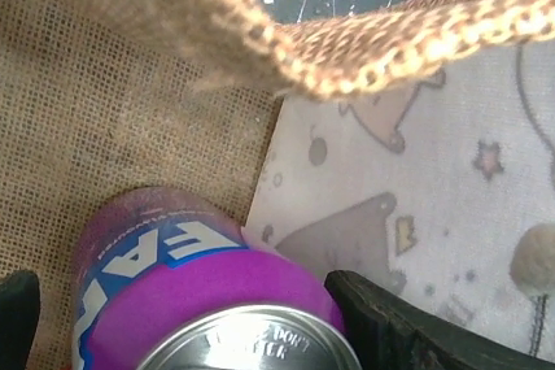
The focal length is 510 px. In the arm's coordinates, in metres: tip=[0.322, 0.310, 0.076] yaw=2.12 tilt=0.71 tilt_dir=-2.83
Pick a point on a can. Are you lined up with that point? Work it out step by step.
Can: pixel (228, 335)
Going straight down, the gripper lands at: (182, 280)
Gap right in the image ≈ 0.000 m
Gap up in the image ≈ 0.007 m, ignoring height (the point only appears below the landing spot because of the viewpoint)
Image right, in the arm's axes = (cos(yaw), sin(yaw)) = (cos(2.12), sin(2.12)) = (-0.522, 0.853)
Image up, in the arm's axes = (-sin(yaw), cos(yaw)) = (-0.853, -0.522)
Move = gap right * image right + gap up * image up = 0.000 * (-0.522, 0.853) + 0.007 * (-0.853, -0.522) = (-0.006, -0.004) m
New position = tip + move = (0.322, 0.310) + (-0.006, -0.004) = (0.316, 0.306) m
Distance to move = sqrt((-0.006)^2 + (-0.004)^2) = 0.007 m
Lined up (within 0.02 m)? 0.007 < 0.02, so yes
